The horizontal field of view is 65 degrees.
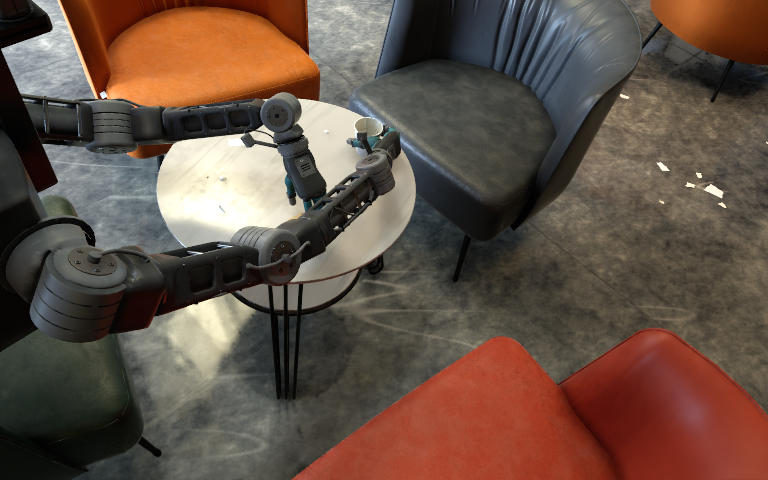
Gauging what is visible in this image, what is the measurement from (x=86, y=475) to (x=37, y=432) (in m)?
0.397

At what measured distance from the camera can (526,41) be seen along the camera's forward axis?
196.6cm

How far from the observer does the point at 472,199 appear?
5.604 feet

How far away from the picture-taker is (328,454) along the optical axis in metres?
1.187

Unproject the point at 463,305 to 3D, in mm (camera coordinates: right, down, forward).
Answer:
(254, 209, 1925)

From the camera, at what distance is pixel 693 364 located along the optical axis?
105.0cm

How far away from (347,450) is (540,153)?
1069 millimetres

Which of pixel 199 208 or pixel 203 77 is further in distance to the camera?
pixel 203 77

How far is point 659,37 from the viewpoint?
312.7 cm

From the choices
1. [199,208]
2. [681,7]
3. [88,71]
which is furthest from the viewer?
[681,7]

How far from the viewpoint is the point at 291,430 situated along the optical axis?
160.8 cm

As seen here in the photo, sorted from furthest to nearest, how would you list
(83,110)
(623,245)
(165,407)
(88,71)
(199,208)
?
(623,245) > (88,71) > (165,407) > (199,208) > (83,110)

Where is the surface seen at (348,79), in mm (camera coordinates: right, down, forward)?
(-154, -695, 2608)

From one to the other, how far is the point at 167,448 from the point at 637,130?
7.244 feet

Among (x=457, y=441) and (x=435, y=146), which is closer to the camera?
(x=457, y=441)

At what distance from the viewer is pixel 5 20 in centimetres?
74.1

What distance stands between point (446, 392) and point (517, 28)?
1.253m

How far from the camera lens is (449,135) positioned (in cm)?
181.2

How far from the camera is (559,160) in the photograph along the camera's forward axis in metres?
1.664

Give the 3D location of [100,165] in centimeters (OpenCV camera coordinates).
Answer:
(-100.4, -26.4, 213.3)

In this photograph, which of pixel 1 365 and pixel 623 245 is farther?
pixel 623 245

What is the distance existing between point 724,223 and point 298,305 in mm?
1756

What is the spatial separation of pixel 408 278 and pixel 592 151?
1055 mm
